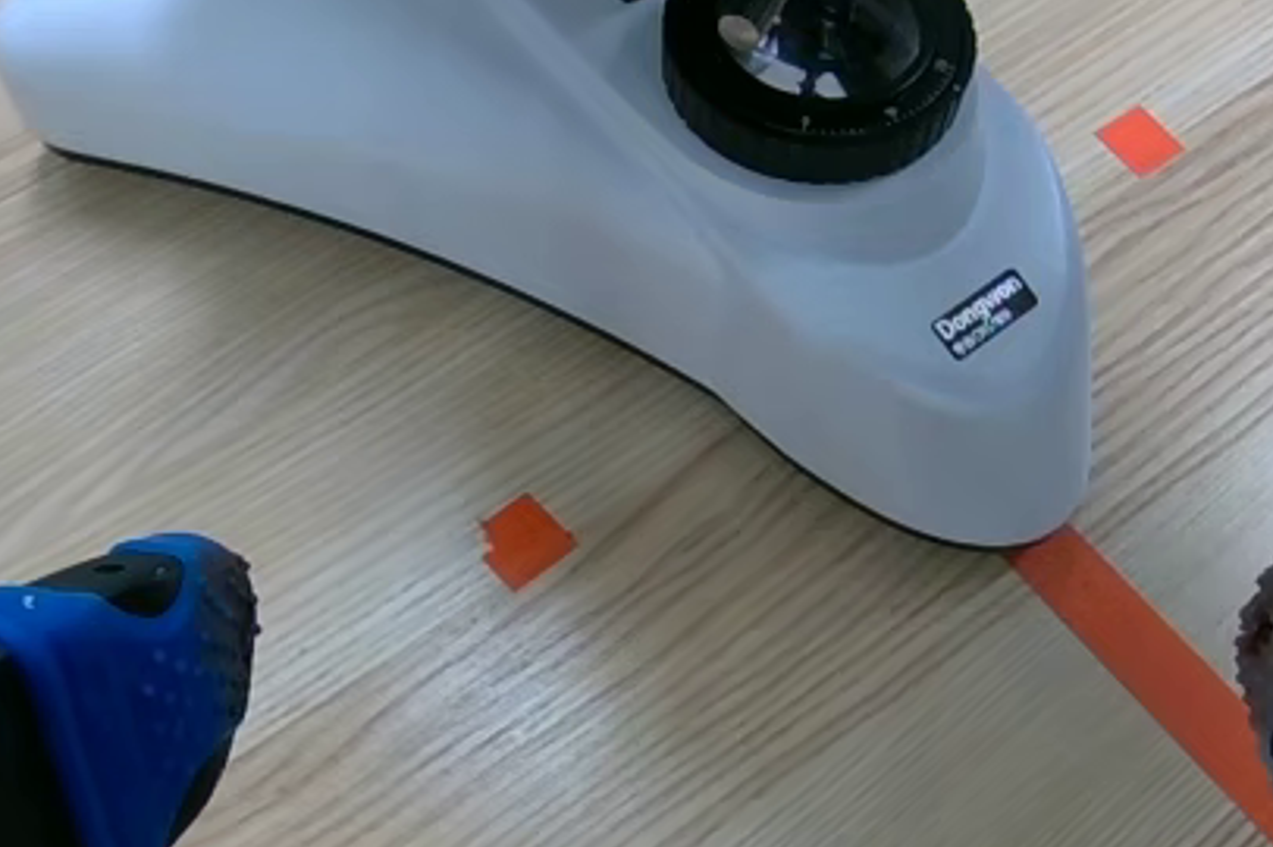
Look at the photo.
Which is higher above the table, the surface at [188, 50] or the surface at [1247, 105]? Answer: the surface at [188, 50]
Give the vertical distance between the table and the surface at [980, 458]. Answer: 3.8cm
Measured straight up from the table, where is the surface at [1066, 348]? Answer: 4.7cm
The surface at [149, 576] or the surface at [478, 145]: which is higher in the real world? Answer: the surface at [149, 576]
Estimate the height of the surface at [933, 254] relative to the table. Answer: 6.2cm
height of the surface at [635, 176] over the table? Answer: 6.5cm
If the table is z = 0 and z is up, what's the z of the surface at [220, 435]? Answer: 0.0cm
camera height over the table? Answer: 26.7cm
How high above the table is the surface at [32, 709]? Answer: 18.3cm
